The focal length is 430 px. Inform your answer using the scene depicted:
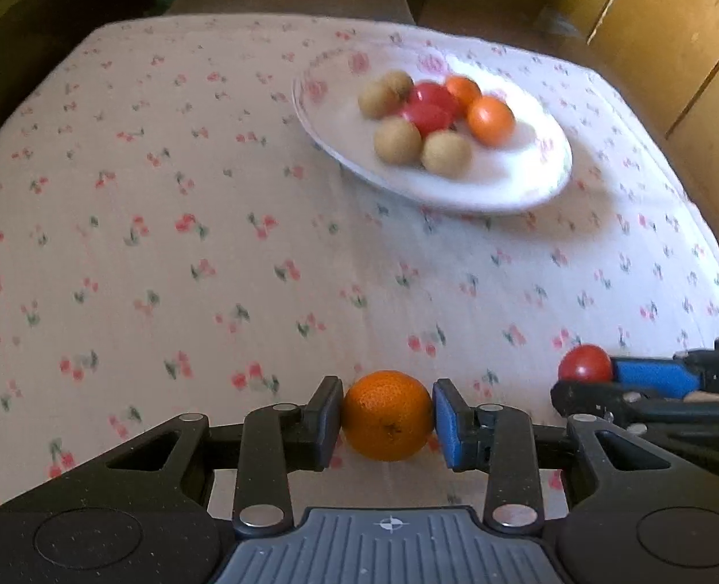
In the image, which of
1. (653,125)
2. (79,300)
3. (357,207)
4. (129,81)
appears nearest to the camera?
(79,300)

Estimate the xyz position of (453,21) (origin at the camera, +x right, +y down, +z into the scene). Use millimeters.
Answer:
(251, -768, 1023)

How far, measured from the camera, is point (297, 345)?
0.18 metres

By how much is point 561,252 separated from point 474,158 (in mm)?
85

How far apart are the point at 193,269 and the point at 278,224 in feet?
0.17

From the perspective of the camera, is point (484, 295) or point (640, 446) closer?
point (640, 446)

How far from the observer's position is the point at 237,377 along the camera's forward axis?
172mm

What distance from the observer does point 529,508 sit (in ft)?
0.20

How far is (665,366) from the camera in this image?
15.7 cm

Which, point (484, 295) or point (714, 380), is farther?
point (484, 295)

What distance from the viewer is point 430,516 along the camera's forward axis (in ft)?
0.20

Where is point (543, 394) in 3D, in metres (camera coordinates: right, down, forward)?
(0.089, 0.050, 0.192)

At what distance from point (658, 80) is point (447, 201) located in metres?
0.90

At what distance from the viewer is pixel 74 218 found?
194 mm

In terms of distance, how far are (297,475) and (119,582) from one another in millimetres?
118

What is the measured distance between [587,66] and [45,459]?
129.1 cm

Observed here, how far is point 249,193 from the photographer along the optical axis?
22.6cm

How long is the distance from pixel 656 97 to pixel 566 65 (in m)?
0.55

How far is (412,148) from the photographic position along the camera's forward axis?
0.774ft

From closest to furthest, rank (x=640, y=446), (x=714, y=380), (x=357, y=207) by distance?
(x=640, y=446), (x=714, y=380), (x=357, y=207)

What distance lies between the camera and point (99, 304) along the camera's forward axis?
174 mm

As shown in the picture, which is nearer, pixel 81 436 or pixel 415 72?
pixel 81 436

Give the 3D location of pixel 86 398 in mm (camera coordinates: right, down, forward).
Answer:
(-116, 44, 150)
